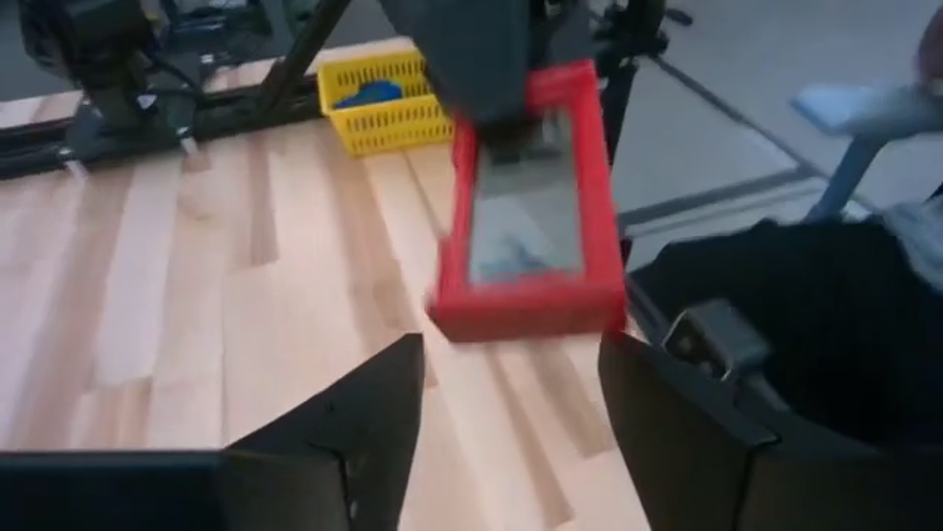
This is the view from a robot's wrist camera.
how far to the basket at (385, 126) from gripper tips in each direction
left: 99 mm, up: 29 mm, forward: 392 mm
